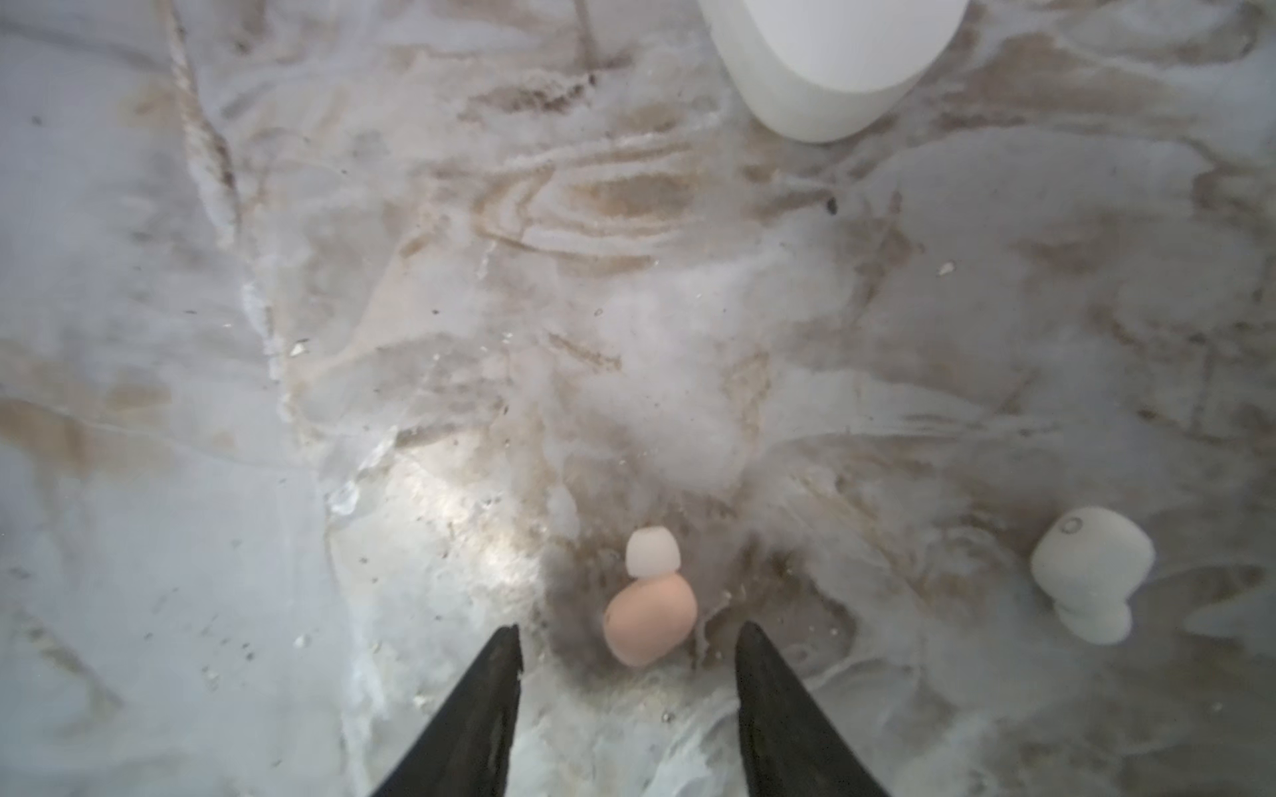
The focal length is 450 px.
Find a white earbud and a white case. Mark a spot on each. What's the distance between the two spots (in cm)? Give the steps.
White earbud: at (1091, 565), depth ≈ 9.2 cm
White case: at (829, 63), depth ≈ 8.0 cm
Gap across the image ≈ 10.7 cm
Depth gap = 9.2 − 8.0 = 1.2 cm
Distance = √(gap across the image² + depth gap²) = √(10.7² + 1.2²) = 10.8 cm
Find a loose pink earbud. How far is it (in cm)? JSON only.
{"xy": [651, 614], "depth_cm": 9.4}
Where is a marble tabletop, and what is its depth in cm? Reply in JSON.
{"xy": [345, 275], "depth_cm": 10.8}
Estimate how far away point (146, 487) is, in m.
0.111
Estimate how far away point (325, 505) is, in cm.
11.0
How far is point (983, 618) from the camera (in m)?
0.105
